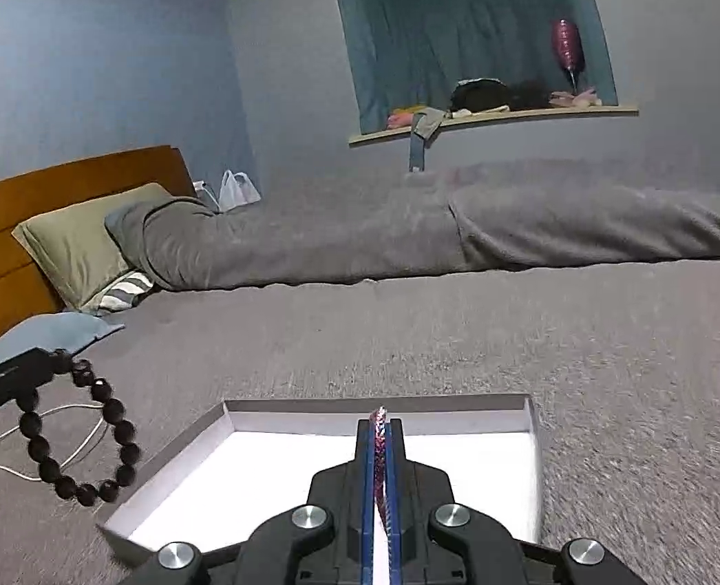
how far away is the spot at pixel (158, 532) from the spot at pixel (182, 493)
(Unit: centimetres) 4.9
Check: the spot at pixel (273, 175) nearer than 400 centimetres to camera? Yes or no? Yes.
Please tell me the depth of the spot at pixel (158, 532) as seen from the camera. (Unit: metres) 0.266
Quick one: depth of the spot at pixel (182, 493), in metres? 0.313
